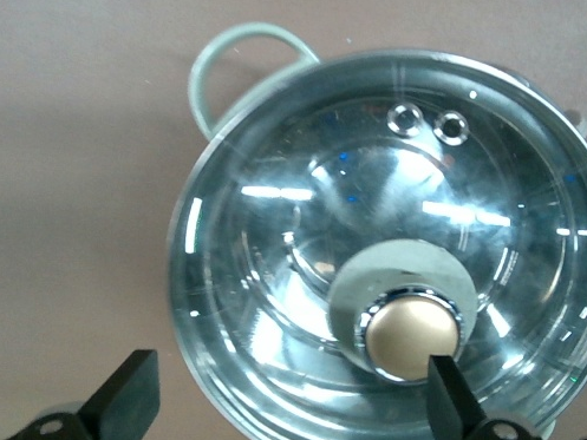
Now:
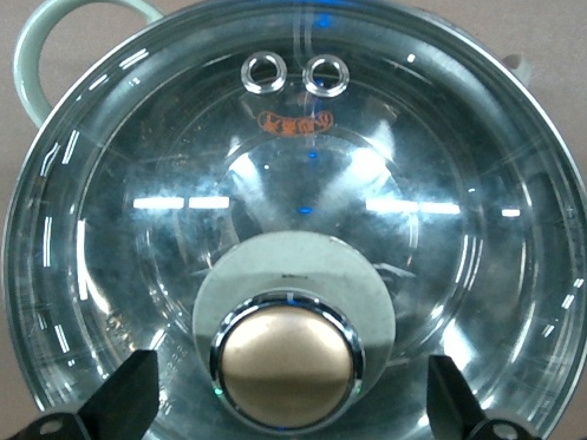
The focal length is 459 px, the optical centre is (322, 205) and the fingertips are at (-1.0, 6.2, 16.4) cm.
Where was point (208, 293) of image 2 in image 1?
[346, 279]
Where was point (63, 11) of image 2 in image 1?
[235, 40]
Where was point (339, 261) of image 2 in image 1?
[445, 265]
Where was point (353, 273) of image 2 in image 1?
[454, 275]
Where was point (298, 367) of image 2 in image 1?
[424, 340]
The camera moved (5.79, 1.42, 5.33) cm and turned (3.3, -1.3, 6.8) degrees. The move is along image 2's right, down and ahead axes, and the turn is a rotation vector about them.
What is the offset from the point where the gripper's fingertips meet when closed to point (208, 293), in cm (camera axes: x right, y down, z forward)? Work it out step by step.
In image 1: (346, 279)
Lens distortion: small
Corrected for the turn = (346, 279) rotated by (-3.3, 1.3, -6.8) degrees = (367, 302)
Shift in x = 367 - 208 = 159 px
Pixels from centre = 367 - 322 = 45 px
Depth = (focal length × move right - pixels from centre × move ahead) / shift = (459 × 5.79 - 45 × 5.33) / 159 = (2657.61 - 239.85) / 159 = 2417.76 / 159 = 15.2 cm
Right of the camera = (x - centre x) × depth / focal length = (208 - 322) × 15.2 / 459 = -3.8 cm
Down from the camera = (y - centre y) × depth / focal length = (293 - 205) × 15.2 / 459 = 2.9 cm
From the fingertips = (right, down, depth) - fingertips = (-3.8, 2.9, 15.2) - (-1.0, 6.2, 16.4) = (-2.8, -3.3, -1.2) cm
Would closing now pinch that exact spot? no
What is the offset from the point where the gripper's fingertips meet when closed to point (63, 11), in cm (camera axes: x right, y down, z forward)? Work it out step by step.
In image 1: (235, 40)
Lens distortion: small
Corrected for the turn = (235, 40) rotated by (-3.3, 1.3, -6.8) degrees = (230, 80)
Shift in x = 230 - 63 = 167 px
Pixels from centre = 230 - 322 = -92 px
Depth = (focal length × move right - pixels from centre × move ahead) / shift = (459 × 5.79 - (-92) × 5.33) / 167 = (2657.61 - (-490.36)) / 167 = 3147.97 / 167 = 18.9 cm
Right of the camera ≈ -10.8 cm
Down from the camera ≈ -8.1 cm
From the fingertips = (right, down, depth) - fingertips = (-10.8, -8.1, 18.9) - (-1.0, 6.2, 16.4) = (-9.8, -14.3, 2.5) cm
Would closing now pinch that exact spot? no
